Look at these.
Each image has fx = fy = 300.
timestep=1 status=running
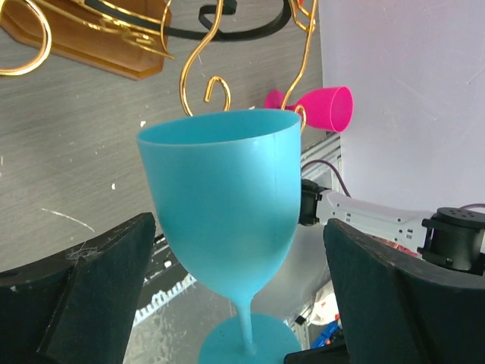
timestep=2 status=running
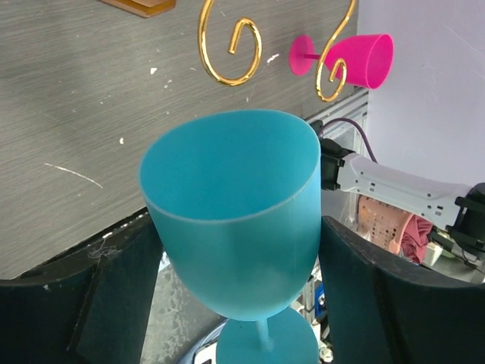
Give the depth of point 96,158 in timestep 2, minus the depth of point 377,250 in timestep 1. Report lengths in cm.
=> 30.3
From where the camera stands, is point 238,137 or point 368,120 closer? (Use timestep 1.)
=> point 238,137
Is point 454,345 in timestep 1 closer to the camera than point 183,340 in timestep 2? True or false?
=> True
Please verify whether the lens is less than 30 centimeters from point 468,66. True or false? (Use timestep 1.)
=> False
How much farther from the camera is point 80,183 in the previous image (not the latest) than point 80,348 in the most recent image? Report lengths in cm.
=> 34.4
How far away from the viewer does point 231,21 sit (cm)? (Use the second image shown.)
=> 45.9
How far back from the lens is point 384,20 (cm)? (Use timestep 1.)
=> 67.1
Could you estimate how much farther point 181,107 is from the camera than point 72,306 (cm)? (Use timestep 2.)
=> 39.2
